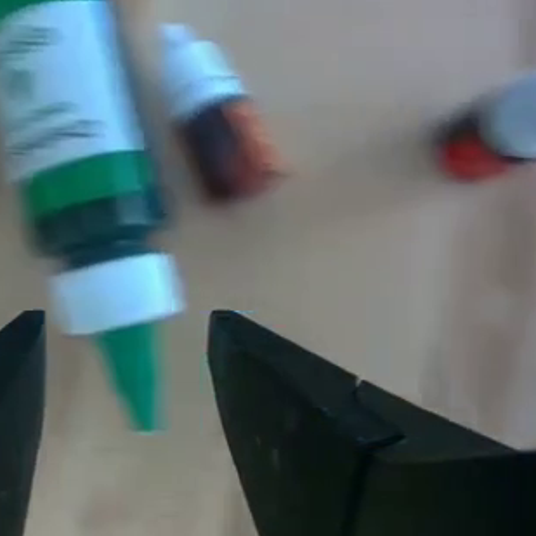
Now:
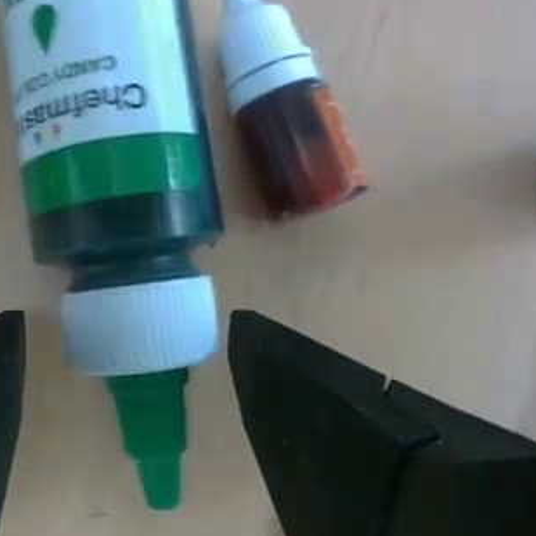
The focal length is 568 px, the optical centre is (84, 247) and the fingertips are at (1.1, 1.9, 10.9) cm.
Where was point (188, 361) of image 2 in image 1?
[155, 316]
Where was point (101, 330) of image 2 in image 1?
[86, 299]
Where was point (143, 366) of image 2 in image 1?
[121, 323]
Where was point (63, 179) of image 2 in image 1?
[43, 193]
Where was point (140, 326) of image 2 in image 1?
[116, 294]
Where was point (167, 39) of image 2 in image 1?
[111, 83]
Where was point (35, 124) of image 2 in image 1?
[18, 154]
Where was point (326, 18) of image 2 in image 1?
[246, 43]
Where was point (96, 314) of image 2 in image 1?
[81, 288]
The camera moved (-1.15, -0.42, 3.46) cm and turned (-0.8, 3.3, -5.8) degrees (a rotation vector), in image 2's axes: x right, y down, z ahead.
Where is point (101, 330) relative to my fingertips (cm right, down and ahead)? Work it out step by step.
Same point in image 1: (86, 299)
Lens distortion: small
Without the rotation = (86, 299) rotated by (0.8, -3.3, 5.8) degrees = (48, 289)
Disparity in x = 48 − 101 = -53 px
Pixels from centre = 48 − 84 = -36 px
Depth = (focal length × move right − pixels from centre × move ahead) / disparity = (568 × (-1.15) − (-36) × 3.46) / (-53) = (-653.2 − (-124.56)) / (-53) = -528.64 / (-53) = 10.0 cm
Right of the camera = (x − centre x) × depth / focal length = (101 − 84) × 10.0 / 568 = 0.3 cm
Down from the camera = (y − centre y) × depth / focal length = (330 − 247) × 10.0 / 568 = 1.5 cm
Offset = (right, down, depth) − fingertips = (0.3, 1.5, 10.0) − (1.1, 1.9, 10.9) = (-0.8, -0.4, -0.9) cm
Would the fingertips close on that exact spot? yes
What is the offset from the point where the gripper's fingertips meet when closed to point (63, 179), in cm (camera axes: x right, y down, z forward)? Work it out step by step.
Same point in image 1: (43, 193)
Lens distortion: small
Without the rotation = (43, 193) rotated by (0.8, -3.3, 5.8) degrees = (16, 179)
Disparity in x = 16 − 63 = -47 px
Pixels from centre = 16 − 84 = -68 px
Depth = (focal length × move right − pixels from centre × move ahead) / disparity = (568 × (-1.15) − (-68) × 3.46) / (-47) = (-653.2 − (-235.28)) / (-47) = -417.92 / (-47) = 8.9 cm
Right of the camera = (x − centre x) × depth / focal length = (63 − 84) × 8.9 / 568 = -0.3 cm
Down from the camera = (y − centre y) × depth / focal length = (179 − 247) × 8.9 / 568 = -1.1 cm
Offset = (right, down, depth) − fingertips = (-0.3, -1.1, 8.9) − (1.1, 1.9, 10.9) = (-1.4, -3.0, -2.0) cm
Would the fingertips close on that exact spot? no
